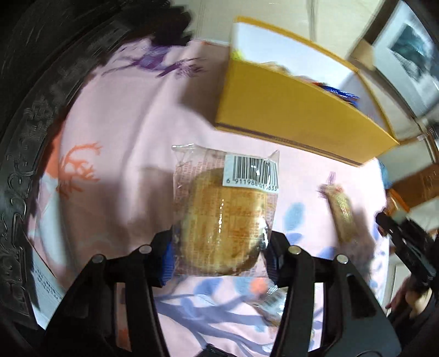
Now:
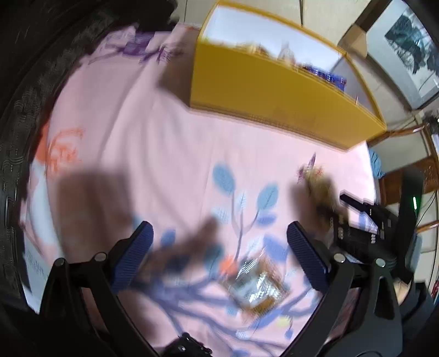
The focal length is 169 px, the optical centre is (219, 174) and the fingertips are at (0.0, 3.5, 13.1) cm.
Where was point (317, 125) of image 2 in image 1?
[334, 143]
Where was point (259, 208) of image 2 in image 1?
[286, 229]
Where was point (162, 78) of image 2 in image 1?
[184, 94]
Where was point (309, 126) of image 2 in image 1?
[327, 144]
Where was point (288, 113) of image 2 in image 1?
[310, 132]
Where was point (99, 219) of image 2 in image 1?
[121, 239]
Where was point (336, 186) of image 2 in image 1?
[354, 204]
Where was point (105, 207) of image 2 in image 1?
[127, 227]
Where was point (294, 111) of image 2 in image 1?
[316, 131]
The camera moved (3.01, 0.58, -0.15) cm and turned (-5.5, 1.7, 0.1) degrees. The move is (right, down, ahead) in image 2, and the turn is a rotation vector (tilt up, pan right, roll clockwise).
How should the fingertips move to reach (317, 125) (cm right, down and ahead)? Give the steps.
Match in image 1: (334, 143)
Lens distortion: too large to triangulate
Depth by eye ≈ 22.7 cm
Right of the camera ≈ 15.6 cm
Down from the camera ≈ -7.9 cm
From the fingertips = (right, down, depth) - fingertips = (15.6, -7.9, 22.7) - (0.0, 3.5, 13.1) = (15.6, -11.4, 9.6) cm
Between the fingers? no
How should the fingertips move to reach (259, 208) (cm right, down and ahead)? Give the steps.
Match in image 1: (286, 229)
Lens distortion: too large to triangulate
Depth by eye ≈ 21.3 cm
Right of the camera ≈ 5.3 cm
Down from the camera ≈ 4.4 cm
From the fingertips = (right, down, depth) - fingertips = (5.3, 4.4, 21.3) - (0.0, 3.5, 13.1) = (5.3, 0.9, 8.2) cm
Between the fingers? no
